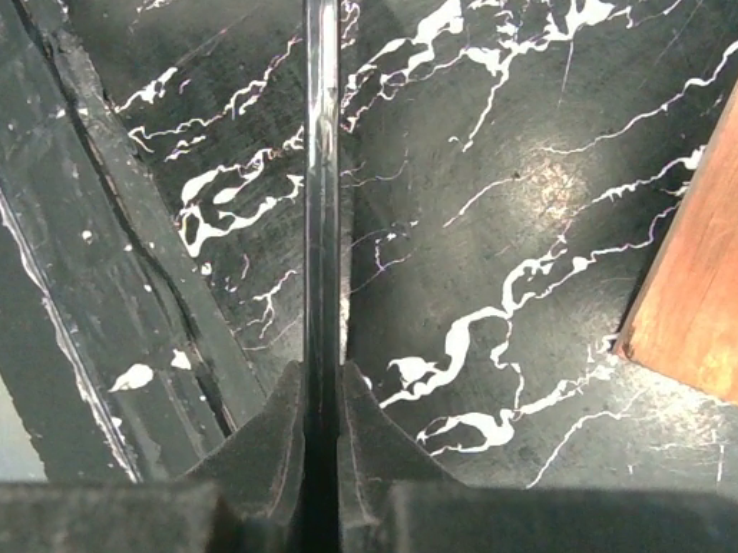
Given pixel column 323, row 277 and pixel column 185, row 354, the farther one from the lens is pixel column 185, row 354.
Given pixel column 214, row 257 and pixel column 638, row 361, the farther one from the lens is pixel column 214, row 257.
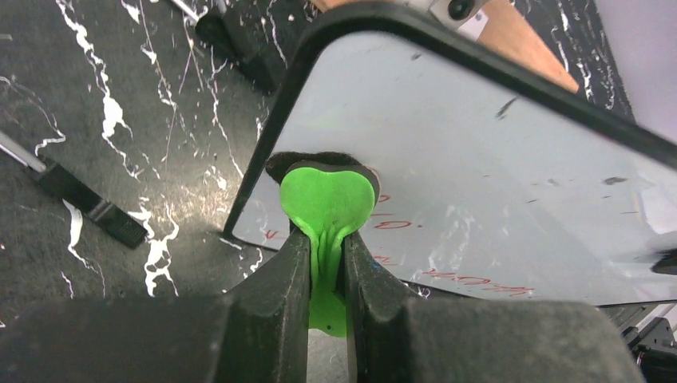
Given pixel column 629, row 88 and pixel column 465, row 143, the farther one from the lens is pixel column 629, row 88.
Given pixel column 615, row 88 and pixel column 390, row 153, the farther one from the lens is pixel column 615, row 88.
